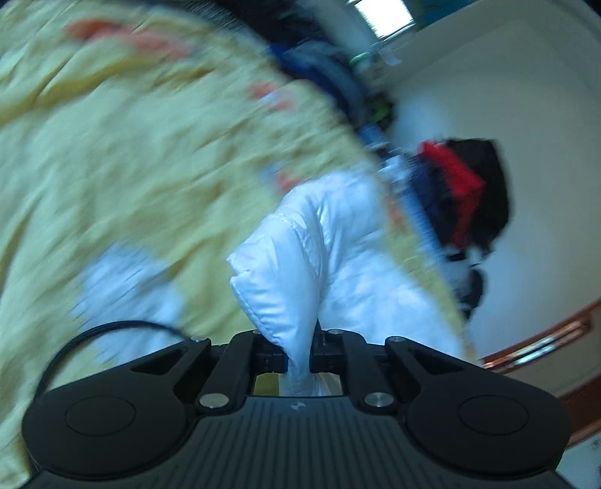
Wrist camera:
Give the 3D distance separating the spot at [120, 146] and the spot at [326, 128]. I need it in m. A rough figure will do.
Approx. 0.41 m.

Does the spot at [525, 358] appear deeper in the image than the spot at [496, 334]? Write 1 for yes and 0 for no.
1

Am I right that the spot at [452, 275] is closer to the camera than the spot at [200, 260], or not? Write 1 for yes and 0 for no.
0

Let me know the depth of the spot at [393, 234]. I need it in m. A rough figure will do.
Approx. 0.59 m.

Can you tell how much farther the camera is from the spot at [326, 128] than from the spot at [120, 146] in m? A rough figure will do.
Approx. 0.33 m.

